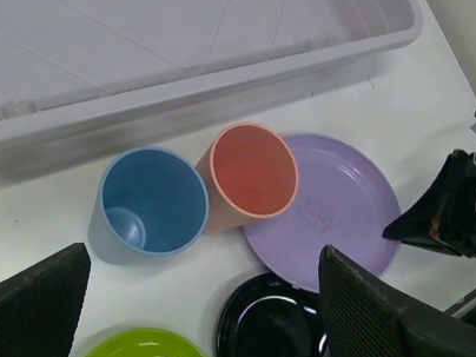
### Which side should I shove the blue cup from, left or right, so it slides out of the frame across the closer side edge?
right

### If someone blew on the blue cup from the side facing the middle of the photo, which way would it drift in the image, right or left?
left

